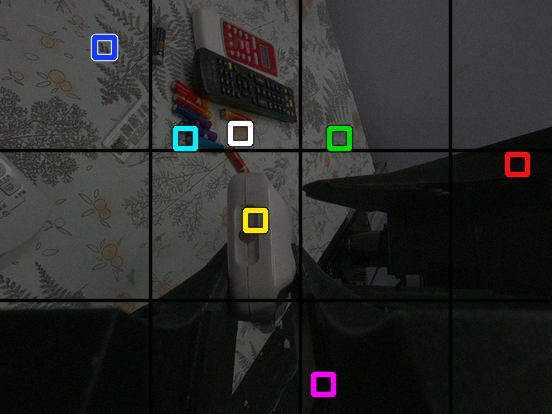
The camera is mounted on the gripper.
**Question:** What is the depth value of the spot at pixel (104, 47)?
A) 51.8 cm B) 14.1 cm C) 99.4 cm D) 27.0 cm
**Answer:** D)

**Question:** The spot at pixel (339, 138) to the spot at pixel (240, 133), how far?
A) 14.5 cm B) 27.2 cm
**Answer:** B)

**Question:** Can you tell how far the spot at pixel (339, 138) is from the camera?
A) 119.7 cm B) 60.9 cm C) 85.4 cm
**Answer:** B)

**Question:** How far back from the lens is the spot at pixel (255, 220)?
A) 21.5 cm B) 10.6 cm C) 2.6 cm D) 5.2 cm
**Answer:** B)

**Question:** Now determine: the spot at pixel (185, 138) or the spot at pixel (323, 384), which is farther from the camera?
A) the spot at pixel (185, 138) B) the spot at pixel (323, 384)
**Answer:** A)

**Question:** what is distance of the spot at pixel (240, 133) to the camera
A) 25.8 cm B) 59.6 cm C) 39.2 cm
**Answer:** C)

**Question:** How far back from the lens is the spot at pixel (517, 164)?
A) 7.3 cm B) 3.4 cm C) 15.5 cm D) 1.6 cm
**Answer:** C)

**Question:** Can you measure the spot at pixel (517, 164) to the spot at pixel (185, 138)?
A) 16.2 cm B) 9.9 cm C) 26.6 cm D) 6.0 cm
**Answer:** C)

